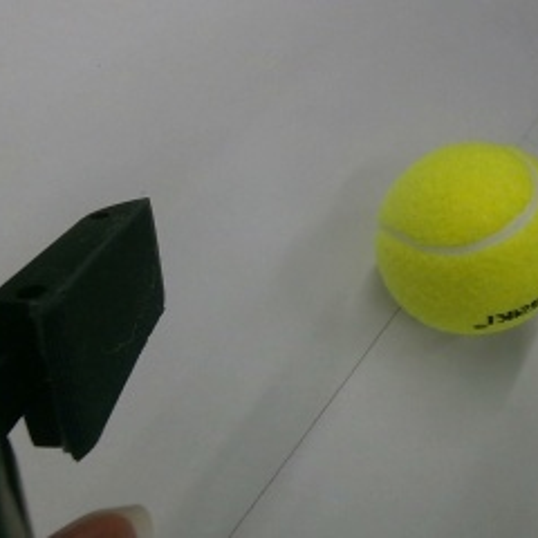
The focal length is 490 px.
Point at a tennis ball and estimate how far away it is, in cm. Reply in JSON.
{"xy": [474, 202], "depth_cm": 14.4}
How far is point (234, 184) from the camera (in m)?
0.211
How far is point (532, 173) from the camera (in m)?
0.149
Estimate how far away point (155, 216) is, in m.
0.200
